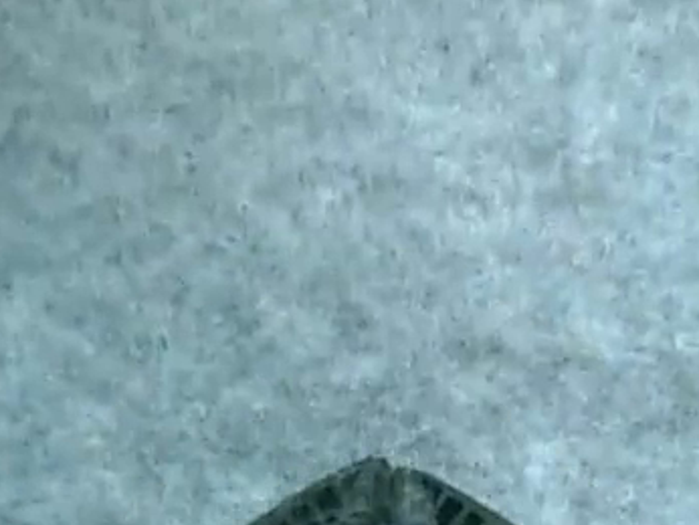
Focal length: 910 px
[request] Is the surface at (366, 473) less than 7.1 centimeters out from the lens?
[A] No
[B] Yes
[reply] [A]
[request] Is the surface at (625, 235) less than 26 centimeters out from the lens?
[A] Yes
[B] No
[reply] [A]
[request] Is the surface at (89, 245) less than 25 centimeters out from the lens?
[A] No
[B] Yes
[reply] [B]
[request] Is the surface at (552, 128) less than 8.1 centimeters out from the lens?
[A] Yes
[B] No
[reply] [B]
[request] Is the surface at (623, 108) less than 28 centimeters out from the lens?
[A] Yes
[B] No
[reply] [A]
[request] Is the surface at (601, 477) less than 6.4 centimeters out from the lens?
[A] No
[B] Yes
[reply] [A]
